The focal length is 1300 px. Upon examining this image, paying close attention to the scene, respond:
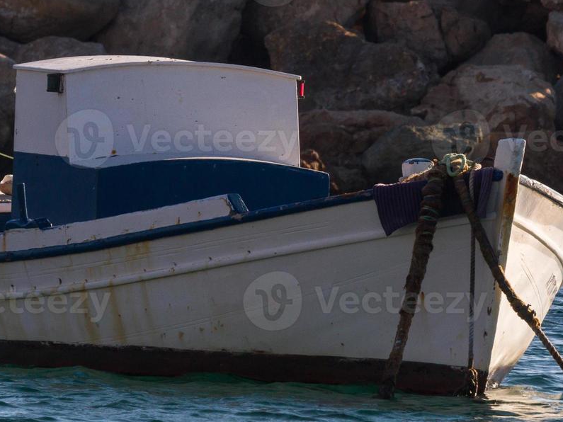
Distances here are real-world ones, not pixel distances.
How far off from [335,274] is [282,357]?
94cm

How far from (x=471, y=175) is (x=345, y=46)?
16.5 metres

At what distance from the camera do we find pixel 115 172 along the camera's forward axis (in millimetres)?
11076

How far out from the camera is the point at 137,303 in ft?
34.2

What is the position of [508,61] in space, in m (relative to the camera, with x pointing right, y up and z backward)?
(4.67, 3.08, -26.41)

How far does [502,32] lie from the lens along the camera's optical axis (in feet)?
93.5

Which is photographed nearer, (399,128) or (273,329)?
(273,329)

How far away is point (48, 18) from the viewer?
26.9m

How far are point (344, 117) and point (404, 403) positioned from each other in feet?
45.4

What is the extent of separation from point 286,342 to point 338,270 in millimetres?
810

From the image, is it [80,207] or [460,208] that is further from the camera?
[80,207]

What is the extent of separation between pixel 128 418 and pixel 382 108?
52.7 ft

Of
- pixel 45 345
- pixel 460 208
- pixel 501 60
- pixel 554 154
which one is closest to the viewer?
pixel 460 208

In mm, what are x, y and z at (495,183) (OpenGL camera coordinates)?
(1533, 195, -9245)

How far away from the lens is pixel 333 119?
913 inches

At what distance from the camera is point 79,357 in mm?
11051

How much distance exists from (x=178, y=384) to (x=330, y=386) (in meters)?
1.23

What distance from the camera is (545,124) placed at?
23166 mm

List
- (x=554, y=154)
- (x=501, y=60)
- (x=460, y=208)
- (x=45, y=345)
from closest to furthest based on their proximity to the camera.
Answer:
(x=460, y=208)
(x=45, y=345)
(x=554, y=154)
(x=501, y=60)

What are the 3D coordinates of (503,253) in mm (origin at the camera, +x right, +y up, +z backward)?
(1618, -313, -9434)

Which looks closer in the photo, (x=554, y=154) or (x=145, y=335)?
(x=145, y=335)

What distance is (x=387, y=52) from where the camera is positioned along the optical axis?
995 inches

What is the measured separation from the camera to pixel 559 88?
25.0 metres
